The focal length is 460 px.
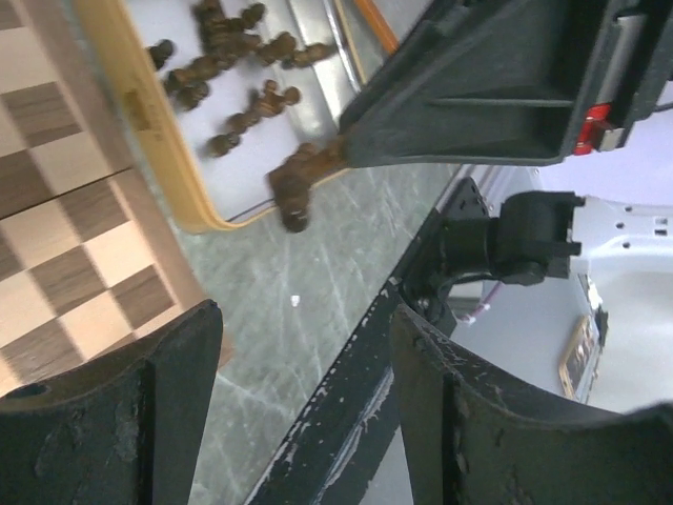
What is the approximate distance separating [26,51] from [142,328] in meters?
0.167

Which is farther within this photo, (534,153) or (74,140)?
(74,140)

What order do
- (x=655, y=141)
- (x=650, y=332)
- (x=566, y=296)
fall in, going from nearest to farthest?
(x=655, y=141)
(x=566, y=296)
(x=650, y=332)

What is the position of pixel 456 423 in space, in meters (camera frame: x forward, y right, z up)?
(0.076, 0.020, -0.029)

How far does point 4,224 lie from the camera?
228 mm

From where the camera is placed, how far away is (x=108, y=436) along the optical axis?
0.231 ft

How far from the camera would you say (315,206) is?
1.348 ft

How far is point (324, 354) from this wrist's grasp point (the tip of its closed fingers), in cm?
27.2

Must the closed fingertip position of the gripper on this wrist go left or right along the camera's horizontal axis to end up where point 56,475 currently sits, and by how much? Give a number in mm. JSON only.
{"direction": "left", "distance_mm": 26}

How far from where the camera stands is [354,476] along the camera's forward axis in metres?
0.424

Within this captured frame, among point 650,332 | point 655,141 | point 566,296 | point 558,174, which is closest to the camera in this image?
point 655,141

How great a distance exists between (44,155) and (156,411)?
0.213m

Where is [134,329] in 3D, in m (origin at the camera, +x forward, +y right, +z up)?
(0.271, -0.123, -0.047)

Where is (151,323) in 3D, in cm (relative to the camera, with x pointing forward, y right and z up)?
(27.9, -11.5, -4.4)

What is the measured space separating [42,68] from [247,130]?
0.143 m

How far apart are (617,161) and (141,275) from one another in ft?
2.244

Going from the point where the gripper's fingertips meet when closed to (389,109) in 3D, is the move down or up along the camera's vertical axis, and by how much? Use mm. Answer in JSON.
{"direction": "up", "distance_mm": 68}

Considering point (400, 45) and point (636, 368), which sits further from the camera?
point (636, 368)

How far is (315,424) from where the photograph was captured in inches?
15.65

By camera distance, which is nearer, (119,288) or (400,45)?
(400,45)

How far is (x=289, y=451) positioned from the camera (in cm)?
37.8

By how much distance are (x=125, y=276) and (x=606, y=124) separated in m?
0.253

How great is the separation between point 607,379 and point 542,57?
1261 mm

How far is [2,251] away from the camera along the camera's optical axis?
0.226 m

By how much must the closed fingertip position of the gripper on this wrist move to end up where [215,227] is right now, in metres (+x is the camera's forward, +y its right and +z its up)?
(0.140, -0.067, 0.034)

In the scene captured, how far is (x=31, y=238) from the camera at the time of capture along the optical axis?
0.235 metres

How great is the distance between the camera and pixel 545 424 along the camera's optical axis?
46 millimetres
